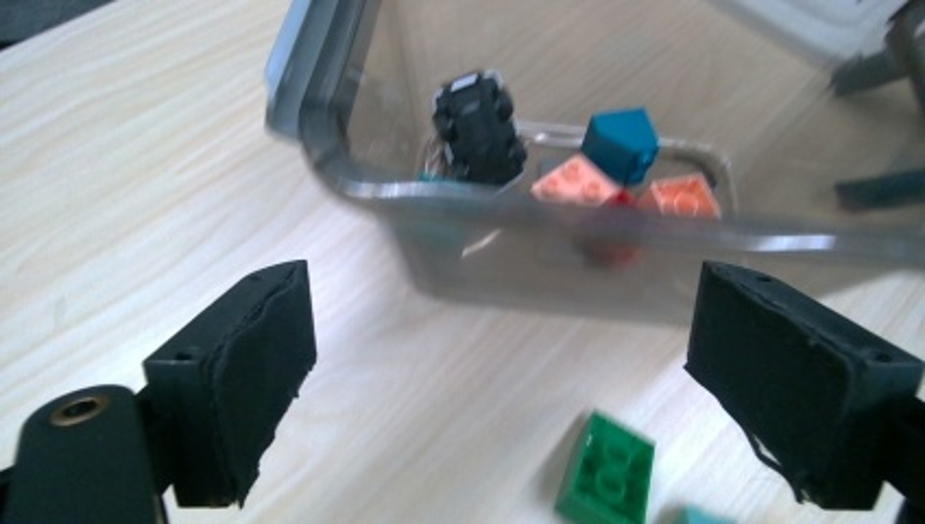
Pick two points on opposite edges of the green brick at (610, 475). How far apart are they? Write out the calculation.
True size ≈ 3.5 cm
Edges: (571, 462), (649, 488)
Apparent size = √((649 − 571)² + (488 − 462)²) = 82 px
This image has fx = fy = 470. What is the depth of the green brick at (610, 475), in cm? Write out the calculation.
Distance from the camera = focal length × true size / apparent size = 470 × 3.5 / 82 = 20.1 cm
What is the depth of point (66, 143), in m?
0.30
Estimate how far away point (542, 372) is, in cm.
24.4
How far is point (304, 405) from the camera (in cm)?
23.6
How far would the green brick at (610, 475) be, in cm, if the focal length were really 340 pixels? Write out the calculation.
Distance from the camera = focal length × true size / apparent size = 340 × 3.5 / 82 = 14.5 cm
